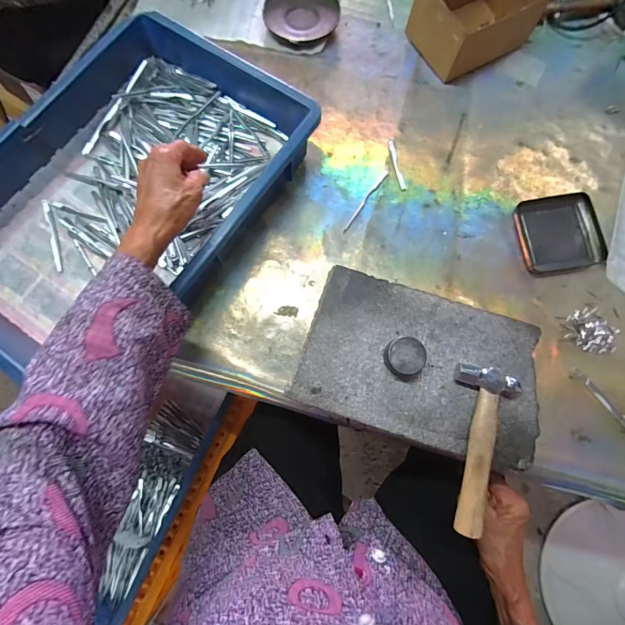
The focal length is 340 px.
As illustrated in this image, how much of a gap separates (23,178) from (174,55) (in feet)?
0.84

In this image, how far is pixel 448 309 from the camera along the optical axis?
1.198 ft

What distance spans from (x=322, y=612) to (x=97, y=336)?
26.8 centimetres

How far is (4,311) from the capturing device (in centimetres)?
41.3

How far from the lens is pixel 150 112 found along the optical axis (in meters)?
0.48

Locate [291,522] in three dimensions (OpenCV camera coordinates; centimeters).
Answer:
(-2.4, 23.7, 38.3)

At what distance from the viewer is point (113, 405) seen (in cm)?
24.5

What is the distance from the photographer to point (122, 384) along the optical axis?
0.25 metres

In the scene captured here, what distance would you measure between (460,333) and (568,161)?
34.3 centimetres

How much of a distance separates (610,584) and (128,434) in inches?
45.47

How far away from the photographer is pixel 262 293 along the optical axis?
430 millimetres

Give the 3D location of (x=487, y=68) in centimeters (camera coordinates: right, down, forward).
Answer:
(27.0, -37.8, 52.5)

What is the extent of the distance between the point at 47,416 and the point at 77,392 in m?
0.02

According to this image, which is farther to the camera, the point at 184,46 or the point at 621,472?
the point at 184,46

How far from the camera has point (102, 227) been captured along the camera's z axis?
0.44 metres

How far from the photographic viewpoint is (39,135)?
0.41 m

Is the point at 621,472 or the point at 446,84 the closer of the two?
the point at 621,472

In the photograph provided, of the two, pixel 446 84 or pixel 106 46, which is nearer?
pixel 106 46

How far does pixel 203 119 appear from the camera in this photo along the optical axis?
466 mm

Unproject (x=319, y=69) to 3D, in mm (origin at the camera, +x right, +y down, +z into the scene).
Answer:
(11, -375, 523)

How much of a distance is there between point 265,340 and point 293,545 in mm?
214

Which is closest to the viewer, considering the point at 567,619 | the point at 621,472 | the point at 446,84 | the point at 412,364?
the point at 412,364

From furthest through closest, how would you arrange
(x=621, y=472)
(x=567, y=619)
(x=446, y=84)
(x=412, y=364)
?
(x=567, y=619)
(x=446, y=84)
(x=621, y=472)
(x=412, y=364)
